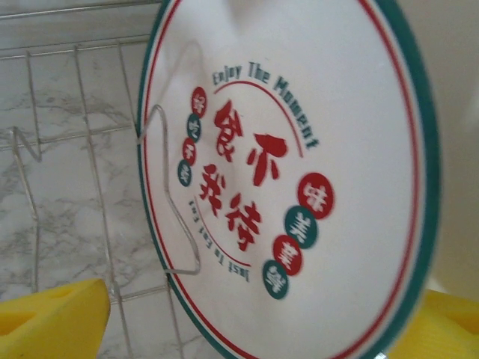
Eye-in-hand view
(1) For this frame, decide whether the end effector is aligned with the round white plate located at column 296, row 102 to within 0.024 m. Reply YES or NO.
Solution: NO
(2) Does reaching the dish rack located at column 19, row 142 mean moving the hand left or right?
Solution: From the hand's current position, the dish rack located at column 19, row 142 is to the left.
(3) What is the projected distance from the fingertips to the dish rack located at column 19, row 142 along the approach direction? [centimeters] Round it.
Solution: The dish rack located at column 19, row 142 lies ahead of the gripper tips, along the gripper axis, by 13 cm.
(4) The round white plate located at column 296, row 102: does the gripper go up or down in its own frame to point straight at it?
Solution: In the tool frame, the vertical direction toward the round white plate located at column 296, row 102 is up.
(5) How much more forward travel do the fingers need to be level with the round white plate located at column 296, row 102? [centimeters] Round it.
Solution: The gripper's remaining advance to be level with the round white plate located at column 296, row 102 is 4 cm.
